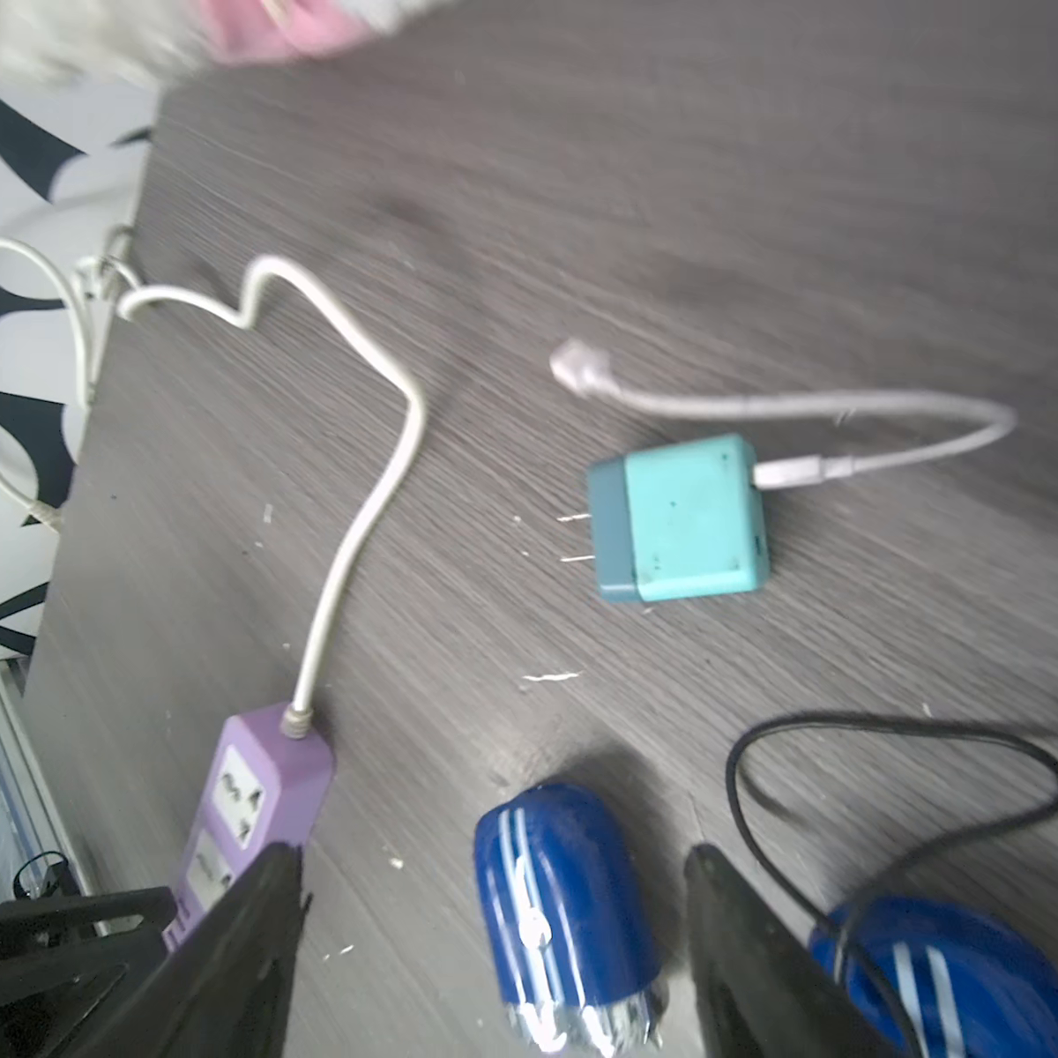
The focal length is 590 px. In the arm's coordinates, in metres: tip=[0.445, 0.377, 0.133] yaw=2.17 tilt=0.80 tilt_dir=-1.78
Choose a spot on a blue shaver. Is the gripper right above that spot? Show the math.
Blue shaver: at (562, 905)
Spot straight below the gripper: (721, 730)
Gap right in the picture ≈ -0.039 m
Gap up in the picture ≈ -0.048 m
Picture right, in the arm's axes = (cos(yaw), sin(yaw)) = (cos(2.17), sin(2.17)) = (-0.564, 0.826)
Picture up, in the arm's axes = (-sin(yaw), cos(yaw)) = (-0.826, -0.564)
Move = gap right · picture right + gap up · picture up = -0.039 · (-0.564, 0.826) + (-0.048) · (-0.826, -0.564) = (0.062, -0.005) m
Target = tip + move = (0.445, 0.377) + (0.062, -0.005) = (0.507, 0.372) m
Length of the move = √(0.062² + (-0.005)²) = 0.062 m
Lined up (within 0.02 m)? 0.062 ≥ 0.02, so no
